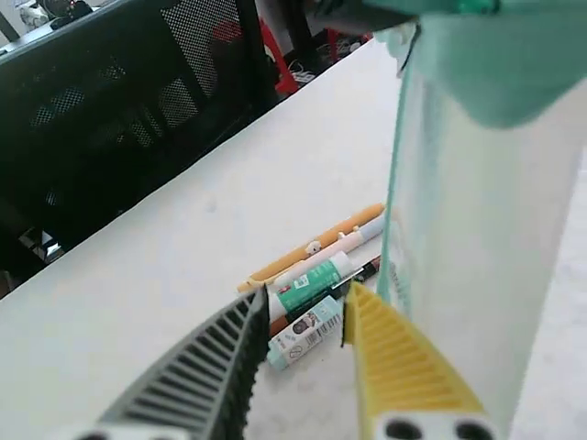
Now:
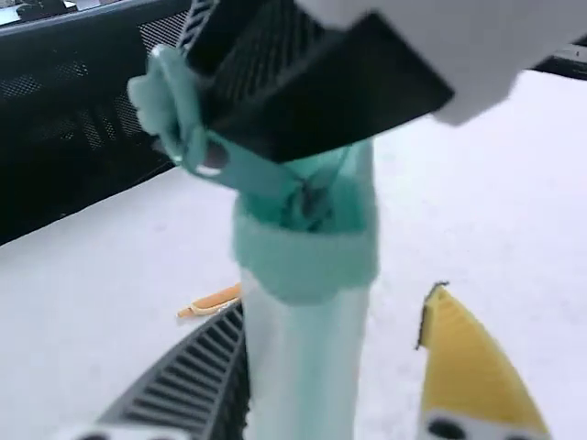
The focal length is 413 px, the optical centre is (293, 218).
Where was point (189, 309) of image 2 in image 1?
[247, 283]
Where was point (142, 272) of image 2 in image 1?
[204, 256]
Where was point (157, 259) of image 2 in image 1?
[215, 242]
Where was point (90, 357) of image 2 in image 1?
[168, 340]
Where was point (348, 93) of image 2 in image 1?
moved
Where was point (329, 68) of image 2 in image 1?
moved
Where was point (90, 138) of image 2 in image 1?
[140, 136]
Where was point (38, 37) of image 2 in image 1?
[72, 46]
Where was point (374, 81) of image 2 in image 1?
moved
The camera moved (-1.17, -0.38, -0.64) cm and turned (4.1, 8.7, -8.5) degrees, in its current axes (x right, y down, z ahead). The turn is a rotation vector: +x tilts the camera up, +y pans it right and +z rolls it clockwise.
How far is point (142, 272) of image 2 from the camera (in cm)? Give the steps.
In image 1: (204, 256)
Lens distortion: small
With the camera's turn undone = (204, 256) rotated by (-4.1, -8.7, 8.5) degrees = (127, 269)
Parallax in x = 127 − 142 = -15 px
Pixels from centre = 127 − 293 = -166 px
Depth = (focal length × move right − pixels from centre × move ahead) ÷ parallax = (413 × (-1.17) − (-166) × (-0.64)) ÷ (-15) = (-483.21 − 106.24) ÷ (-15) = -589.45 ÷ (-15) = 39.3 cm
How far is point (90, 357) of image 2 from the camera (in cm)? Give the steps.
In image 1: (168, 340)
Lens distortion: small
With the camera's turn undone = (168, 340) rotated by (-4.1, -8.7, 8.5) degrees = (71, 355)
Parallax in x = 71 − 90 = -19 px
Pixels from centre = 71 − 293 = -222 px
Depth = (focal length × move right − pixels from centre × move ahead) ÷ parallax = (413 × (-1.17) − (-222) × (-0.64)) ÷ (-19) = (-483.21 − 142.08) ÷ (-19) = -625.29 ÷ (-19) = 32.9 cm
